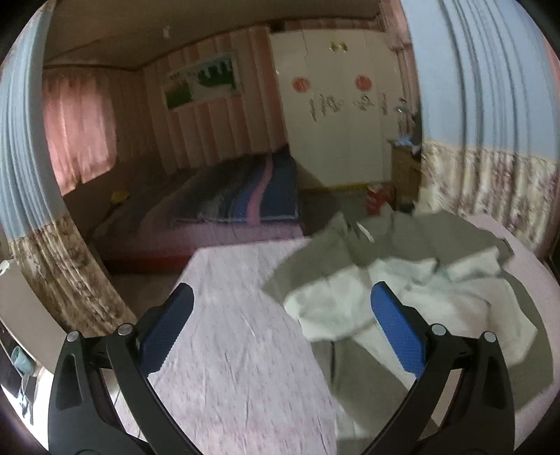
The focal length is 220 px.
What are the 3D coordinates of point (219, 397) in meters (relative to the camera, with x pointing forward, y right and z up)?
(0.243, -0.094, -0.265)

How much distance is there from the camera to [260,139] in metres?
3.002

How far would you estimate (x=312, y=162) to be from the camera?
257.3 cm

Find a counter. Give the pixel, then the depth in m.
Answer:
(238, 350), 0.325 m

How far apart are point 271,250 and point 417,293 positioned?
384 millimetres

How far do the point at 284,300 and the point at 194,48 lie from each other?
363.0 cm

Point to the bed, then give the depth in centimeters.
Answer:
(224,210), 141.9 centimeters

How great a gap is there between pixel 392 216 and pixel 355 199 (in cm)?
204.0

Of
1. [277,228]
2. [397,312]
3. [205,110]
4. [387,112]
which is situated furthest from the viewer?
[205,110]

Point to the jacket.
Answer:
(403, 291)

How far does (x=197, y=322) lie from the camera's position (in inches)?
15.35

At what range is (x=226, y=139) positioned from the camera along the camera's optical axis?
3013 millimetres

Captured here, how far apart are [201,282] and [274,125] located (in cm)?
286.6

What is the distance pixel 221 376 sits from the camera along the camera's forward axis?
0.917ft

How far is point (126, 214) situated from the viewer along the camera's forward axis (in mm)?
1743

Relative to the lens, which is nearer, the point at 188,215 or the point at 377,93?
the point at 188,215

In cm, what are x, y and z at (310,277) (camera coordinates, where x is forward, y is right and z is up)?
(39.1, 5.6, -9.7)

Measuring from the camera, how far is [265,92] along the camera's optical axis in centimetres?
266.0

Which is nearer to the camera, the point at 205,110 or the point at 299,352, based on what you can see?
the point at 299,352

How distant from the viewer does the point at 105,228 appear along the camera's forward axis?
1.577m
